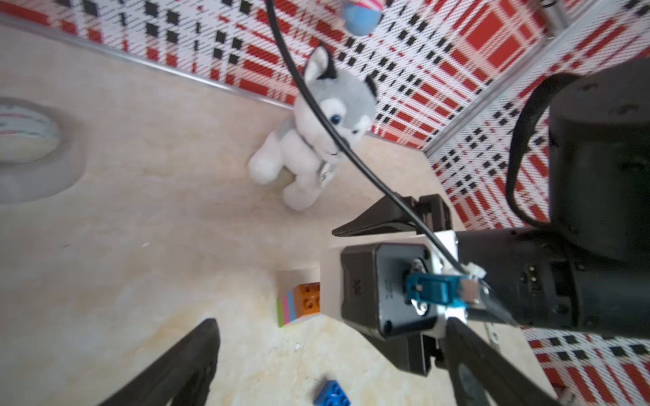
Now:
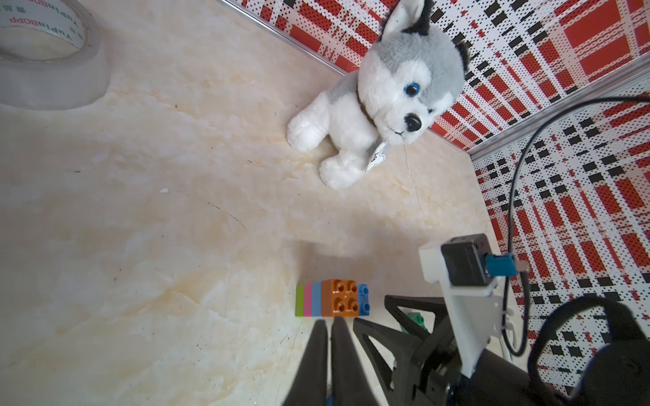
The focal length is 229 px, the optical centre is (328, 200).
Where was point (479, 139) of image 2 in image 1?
[429, 137]
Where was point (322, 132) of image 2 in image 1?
[277, 165]
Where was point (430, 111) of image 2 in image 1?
[354, 132]
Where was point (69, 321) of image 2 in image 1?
[77, 372]
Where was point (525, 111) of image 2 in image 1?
[459, 106]
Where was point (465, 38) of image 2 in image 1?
[389, 60]
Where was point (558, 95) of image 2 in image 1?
[480, 88]
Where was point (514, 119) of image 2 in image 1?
[452, 114]
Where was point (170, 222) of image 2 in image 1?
[154, 270]
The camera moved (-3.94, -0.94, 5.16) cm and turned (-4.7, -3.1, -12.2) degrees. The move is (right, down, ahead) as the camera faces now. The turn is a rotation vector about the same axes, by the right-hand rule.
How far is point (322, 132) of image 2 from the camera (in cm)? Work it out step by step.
In image 1: (277, 165)
Lens distortion: small
With the camera's turn undone = (277, 165) rotated by (4.7, 3.1, 12.2) degrees = (300, 137)
Parallax in x = 300 - 322 = -22 px
Pixels from centre = 300 - 328 = -28 px
Depth = (focal length * move right - pixels from centre * move ahead) / parallax = (229 * (-3.94) - (-28) * 5.16) / (-22) = (-902.26 - (-144.48)) / (-22) = -757.78 / (-22) = 34.4 cm
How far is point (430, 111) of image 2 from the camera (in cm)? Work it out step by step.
In image 1: (354, 132)
Lens distortion: small
With the camera's turn undone = (354, 132) rotated by (4.7, 3.1, 12.2) degrees = (384, 119)
Parallax in x = 384 - 430 = -46 px
Pixels from centre = 384 - 328 = 56 px
Depth = (focal length * move right - pixels from centre * move ahead) / parallax = (229 * (-3.94) - 56 * 5.16) / (-46) = (-902.26 - 288.96) / (-46) = -1191.22 / (-46) = 25.9 cm
